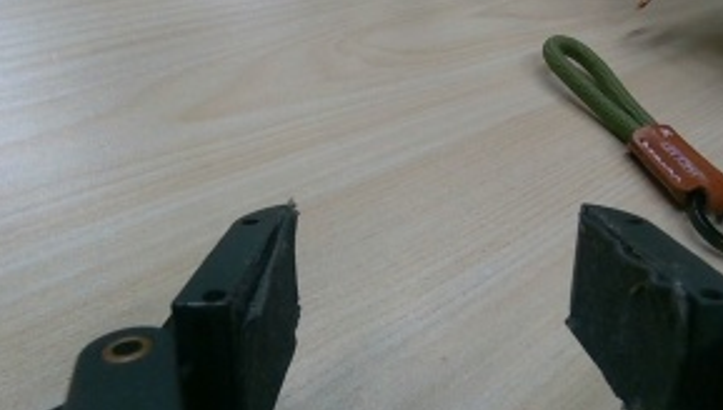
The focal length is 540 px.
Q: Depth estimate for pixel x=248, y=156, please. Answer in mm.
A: It's roughly 173mm from the lens.
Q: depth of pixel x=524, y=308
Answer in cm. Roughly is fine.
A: Roughly 15cm.
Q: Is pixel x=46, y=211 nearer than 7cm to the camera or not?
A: no
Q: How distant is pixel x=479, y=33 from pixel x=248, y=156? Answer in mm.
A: Somewhere around 139mm.
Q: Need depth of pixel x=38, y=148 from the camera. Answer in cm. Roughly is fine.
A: That's 16cm.
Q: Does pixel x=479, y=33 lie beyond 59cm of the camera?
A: no
